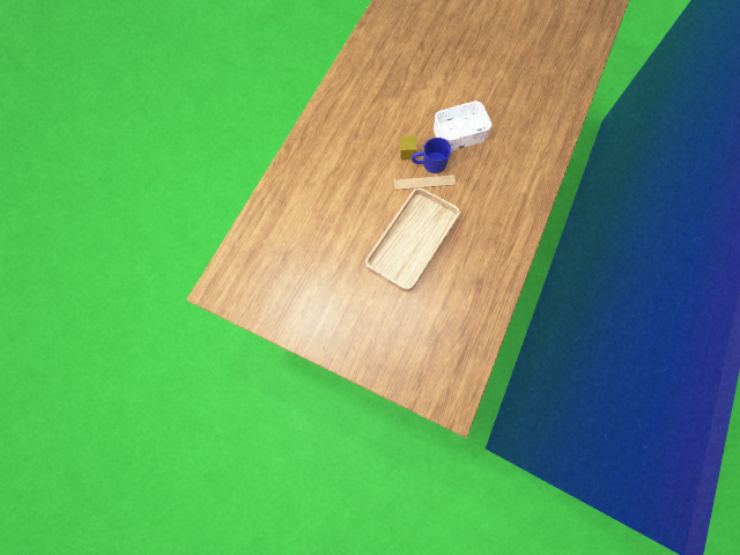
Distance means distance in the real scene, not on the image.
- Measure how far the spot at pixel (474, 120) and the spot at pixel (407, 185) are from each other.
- about 10.9 inches
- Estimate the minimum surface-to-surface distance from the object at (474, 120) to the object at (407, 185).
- about 3.0 inches
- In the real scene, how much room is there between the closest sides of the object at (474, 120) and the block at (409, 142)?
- about 2.5 inches
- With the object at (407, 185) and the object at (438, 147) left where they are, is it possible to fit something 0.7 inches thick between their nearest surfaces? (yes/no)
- no
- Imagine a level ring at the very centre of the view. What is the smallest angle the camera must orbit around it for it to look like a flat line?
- about 72°
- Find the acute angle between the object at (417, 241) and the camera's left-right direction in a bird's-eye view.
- about 57°
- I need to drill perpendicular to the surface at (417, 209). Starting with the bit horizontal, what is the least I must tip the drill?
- about 90°
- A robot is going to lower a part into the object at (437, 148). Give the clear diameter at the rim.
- about 2.7 inches
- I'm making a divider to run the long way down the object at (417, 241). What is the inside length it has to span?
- about 9.6 inches
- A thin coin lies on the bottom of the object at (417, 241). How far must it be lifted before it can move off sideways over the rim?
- about 1.0 inches
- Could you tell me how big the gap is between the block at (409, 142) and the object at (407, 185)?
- about 2.4 inches
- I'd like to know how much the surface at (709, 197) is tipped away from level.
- about 90°
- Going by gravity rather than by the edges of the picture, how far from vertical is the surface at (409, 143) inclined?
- about 88°
